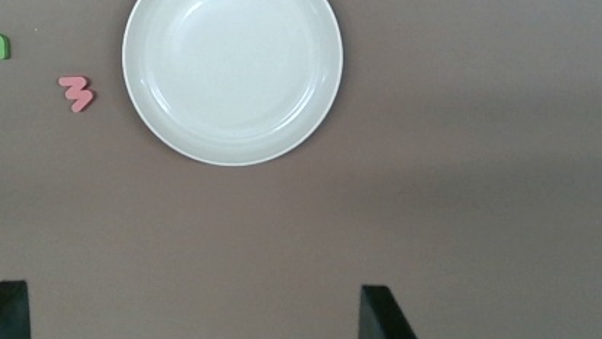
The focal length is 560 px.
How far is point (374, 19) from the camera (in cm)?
52.2
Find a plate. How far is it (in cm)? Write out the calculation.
Location: (230, 40)
Edge pixels: (122, 56), (342, 56)
Span in the image = 342 − 122 = 220 px
Actual span ≈ 19.9 cm
Distance from the camera = focal length × actual span ÷ span in the image = 560 × 19.9 ÷ 220 = 50.7 cm
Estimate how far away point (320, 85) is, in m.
0.519
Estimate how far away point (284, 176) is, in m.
0.550
